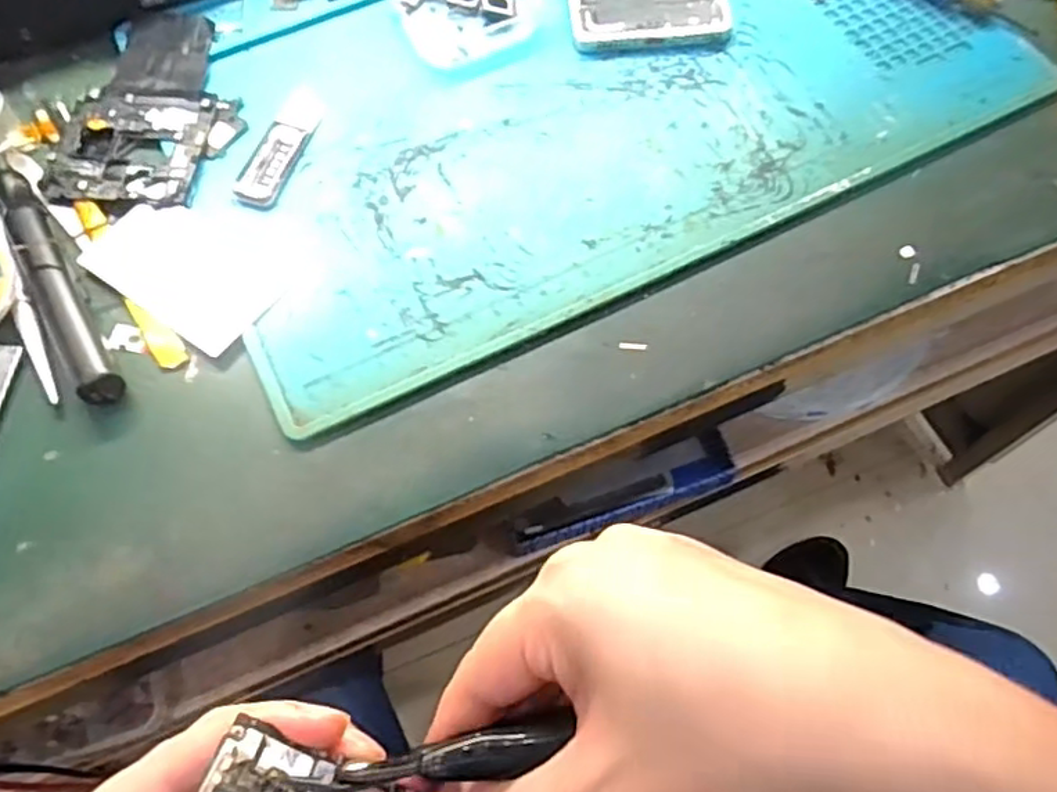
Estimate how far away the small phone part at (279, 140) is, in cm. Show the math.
Endpoints: (312, 90), (248, 206)
Physical size: about 5.9 cm
Size in the image = sqrt((312 - 248)^2 + (206 - 90)^2) = 132 px
Focal length: about 770 px
Distance from the camera = focal length * physical size / size in the image = 770 * 5.9 / 132 = 34.4 cm
